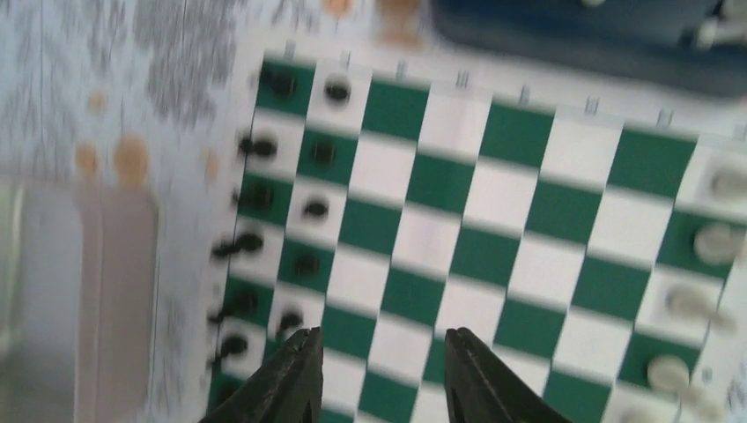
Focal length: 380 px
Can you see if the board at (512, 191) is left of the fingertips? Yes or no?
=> No.
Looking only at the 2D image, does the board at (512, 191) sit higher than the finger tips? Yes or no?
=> Yes.
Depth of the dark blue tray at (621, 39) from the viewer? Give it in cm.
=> 17.3
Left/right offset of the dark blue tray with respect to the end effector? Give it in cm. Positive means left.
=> -10.9
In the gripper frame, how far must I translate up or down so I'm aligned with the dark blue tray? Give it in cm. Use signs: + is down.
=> -7.0
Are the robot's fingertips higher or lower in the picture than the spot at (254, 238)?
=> Lower.
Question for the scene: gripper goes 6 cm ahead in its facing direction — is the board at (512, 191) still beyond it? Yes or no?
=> Yes.
